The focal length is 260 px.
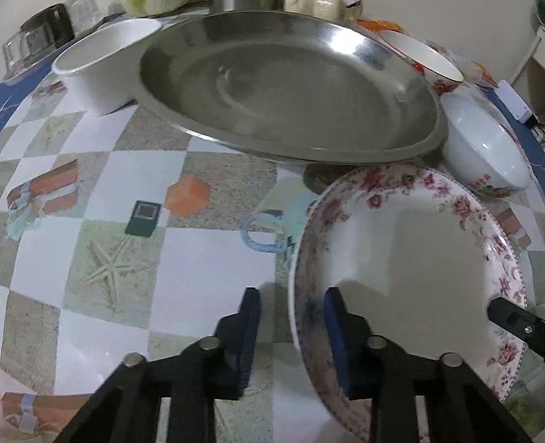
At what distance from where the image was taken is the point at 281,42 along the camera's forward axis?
0.22m

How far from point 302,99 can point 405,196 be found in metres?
0.10

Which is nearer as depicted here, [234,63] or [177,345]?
[177,345]

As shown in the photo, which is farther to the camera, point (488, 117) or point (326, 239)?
point (488, 117)

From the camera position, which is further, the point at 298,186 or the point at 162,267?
the point at 298,186

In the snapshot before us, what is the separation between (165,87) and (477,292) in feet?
0.87

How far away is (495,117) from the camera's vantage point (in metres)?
0.29

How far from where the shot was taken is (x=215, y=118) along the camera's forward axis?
0.506 feet

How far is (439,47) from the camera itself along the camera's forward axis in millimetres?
415

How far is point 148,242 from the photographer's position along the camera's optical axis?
140mm

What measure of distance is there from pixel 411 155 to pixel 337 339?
9.1 centimetres

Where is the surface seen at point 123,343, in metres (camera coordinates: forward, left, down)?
(0.110, 0.082, 0.064)

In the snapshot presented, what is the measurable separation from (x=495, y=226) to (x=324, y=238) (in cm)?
14.2

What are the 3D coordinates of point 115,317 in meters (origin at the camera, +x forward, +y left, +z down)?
(0.117, 0.089, 0.052)

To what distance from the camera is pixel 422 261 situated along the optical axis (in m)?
0.15

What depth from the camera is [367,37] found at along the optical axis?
0.20 m

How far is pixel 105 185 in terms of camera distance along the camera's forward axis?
0.509 ft

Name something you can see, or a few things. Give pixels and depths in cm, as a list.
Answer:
- plain white bowl (98, 67): 14.0 cm
- wide steel plate (290, 84): 19.0 cm
- checked tablecloth (123, 192): 15.4 cm
- red-patterned bowl (420, 54): 24.5 cm
